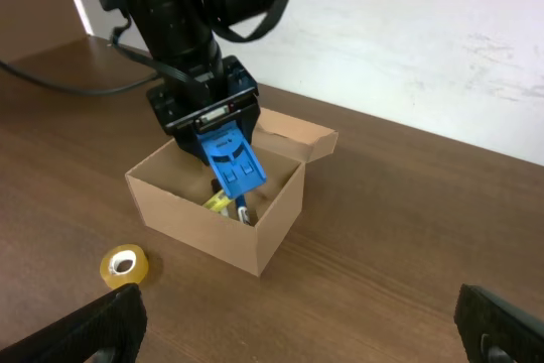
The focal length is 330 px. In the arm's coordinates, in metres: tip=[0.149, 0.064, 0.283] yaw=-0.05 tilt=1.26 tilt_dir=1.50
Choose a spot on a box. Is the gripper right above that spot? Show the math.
Box: pixel (168, 180)
Where the gripper would land: below the picture
Gap right in the picture ≈ -0.188 m
Gap up in the picture ≈ 0.310 m
Picture right, in the arm's axes = (cos(yaw), sin(yaw)) = (cos(-0.05), sin(-0.05)) = (0.999, -0.050)
Picture up, in the arm's axes = (-sin(yaw), cos(yaw)) = (0.050, 0.999)
Move = gap right · picture right + gap up · picture up = -0.188 · (0.999, -0.050) + 0.310 · (0.050, 0.999) = (-0.172, 0.319) m
Target = tip + move = (0.149, 0.064) + (-0.172, 0.319) = (-0.023, 0.383) m
Length of the move = √((-0.172)² + 0.319²) = 0.362 m
Lined up (within 0.02 m)? 0.362 ≥ 0.02, so no
